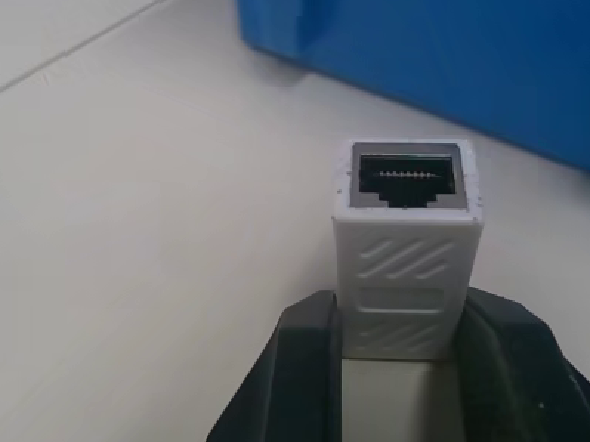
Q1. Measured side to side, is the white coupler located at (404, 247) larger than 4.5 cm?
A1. No.

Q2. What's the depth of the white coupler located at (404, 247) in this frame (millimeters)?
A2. 81 mm.

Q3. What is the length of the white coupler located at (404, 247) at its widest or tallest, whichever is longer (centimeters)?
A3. 3.6 cm.

